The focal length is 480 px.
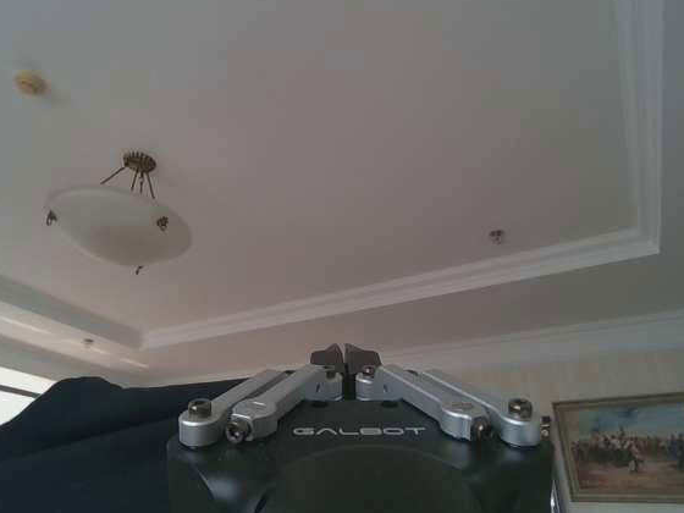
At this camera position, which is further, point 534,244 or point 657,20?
point 534,244

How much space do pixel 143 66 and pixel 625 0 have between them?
157.6cm

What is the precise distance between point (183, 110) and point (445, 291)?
1884 millimetres

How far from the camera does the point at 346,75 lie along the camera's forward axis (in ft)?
5.60

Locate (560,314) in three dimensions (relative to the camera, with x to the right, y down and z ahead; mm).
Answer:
(1462, 388, 3278)

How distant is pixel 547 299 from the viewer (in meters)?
3.08

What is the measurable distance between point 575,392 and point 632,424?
357mm

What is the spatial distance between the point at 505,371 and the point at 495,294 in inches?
34.52

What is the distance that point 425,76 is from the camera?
1.71 m

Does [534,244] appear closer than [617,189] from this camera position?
No

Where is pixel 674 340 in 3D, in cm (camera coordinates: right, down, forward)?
(214.6, 53.9, 317.5)

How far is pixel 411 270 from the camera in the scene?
9.914 feet

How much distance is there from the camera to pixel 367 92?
1.77 metres

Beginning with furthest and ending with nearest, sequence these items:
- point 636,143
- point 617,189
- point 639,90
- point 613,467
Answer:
1. point 613,467
2. point 617,189
3. point 636,143
4. point 639,90

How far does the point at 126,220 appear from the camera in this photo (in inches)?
70.03

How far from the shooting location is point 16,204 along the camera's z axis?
2452 mm

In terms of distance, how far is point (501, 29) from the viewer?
60.80 inches

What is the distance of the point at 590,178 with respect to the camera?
2208 millimetres

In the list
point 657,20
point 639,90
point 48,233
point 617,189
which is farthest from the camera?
point 48,233

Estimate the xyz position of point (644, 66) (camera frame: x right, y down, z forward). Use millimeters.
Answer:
(985, -621, 1584)

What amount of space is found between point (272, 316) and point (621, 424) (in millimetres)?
2413

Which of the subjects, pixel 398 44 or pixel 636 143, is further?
pixel 636 143

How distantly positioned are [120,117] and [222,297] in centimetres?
178.6
